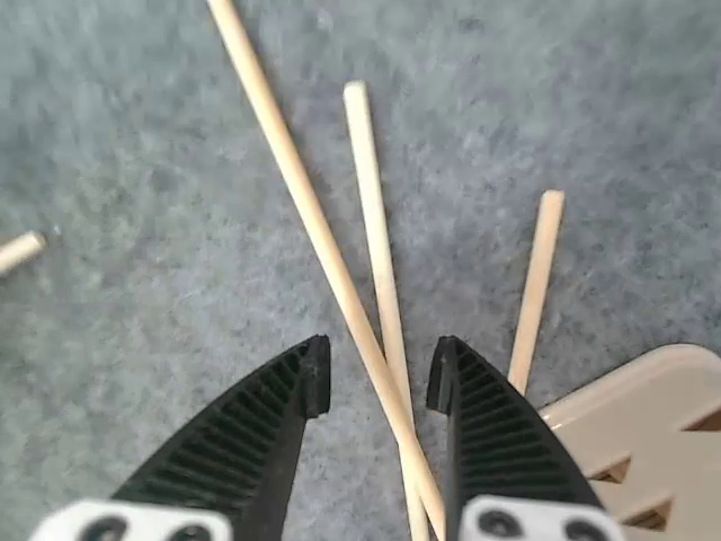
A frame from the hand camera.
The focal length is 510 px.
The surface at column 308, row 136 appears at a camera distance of 0.139 metres.
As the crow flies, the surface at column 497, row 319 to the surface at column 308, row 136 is 0.077 metres.
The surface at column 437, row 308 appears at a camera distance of 0.152 metres.
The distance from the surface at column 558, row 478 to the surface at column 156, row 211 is 0.118 metres.
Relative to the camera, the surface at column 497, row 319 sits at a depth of 0.153 metres.
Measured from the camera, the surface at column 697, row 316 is 0.156 metres away.
